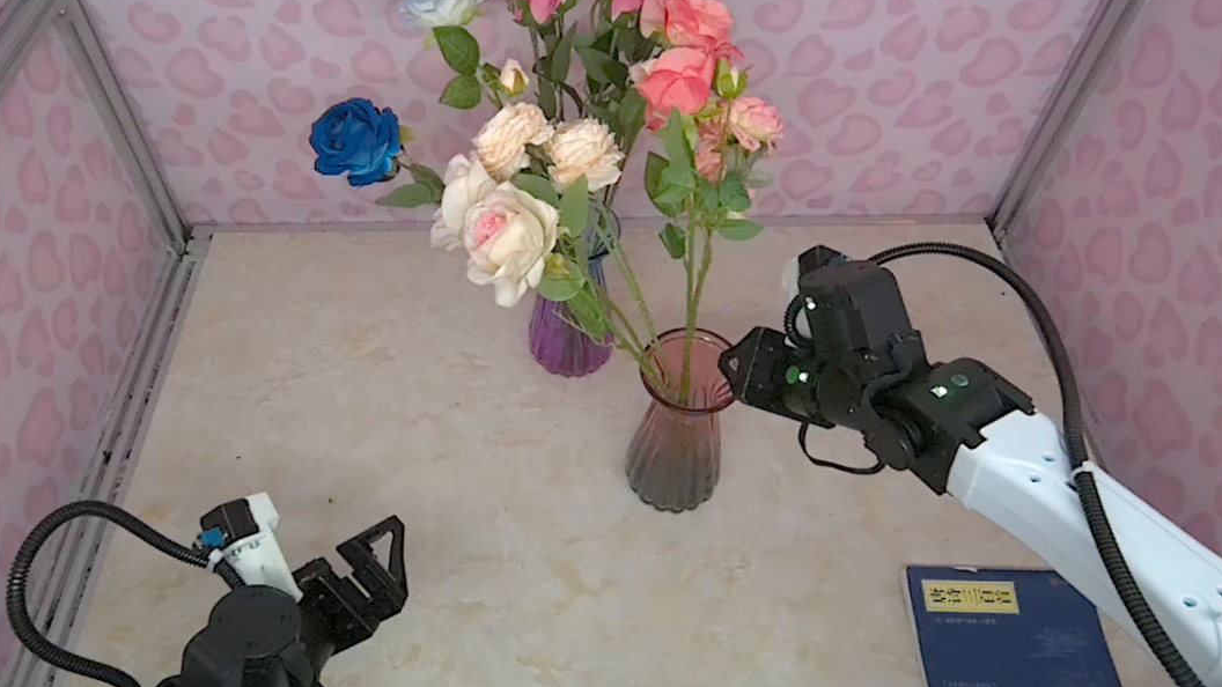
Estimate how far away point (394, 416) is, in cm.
104.3
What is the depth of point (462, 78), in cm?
83.2
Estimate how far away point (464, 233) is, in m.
0.650
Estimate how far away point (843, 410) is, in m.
0.642
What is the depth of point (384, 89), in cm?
109.2
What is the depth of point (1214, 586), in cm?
44.8
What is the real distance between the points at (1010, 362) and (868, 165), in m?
0.319
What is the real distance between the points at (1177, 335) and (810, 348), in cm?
53.0
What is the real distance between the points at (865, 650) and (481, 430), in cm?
46.6
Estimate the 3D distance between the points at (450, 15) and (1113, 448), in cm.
93.0
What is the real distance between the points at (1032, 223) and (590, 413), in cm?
70.0
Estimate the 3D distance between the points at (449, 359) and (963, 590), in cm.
62.5
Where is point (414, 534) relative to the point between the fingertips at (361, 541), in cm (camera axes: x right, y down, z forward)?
1.8, 4.6, 19.1
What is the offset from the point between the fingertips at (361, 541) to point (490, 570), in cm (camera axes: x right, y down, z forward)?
10.2, 7.5, 15.7
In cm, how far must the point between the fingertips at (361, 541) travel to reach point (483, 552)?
20.5
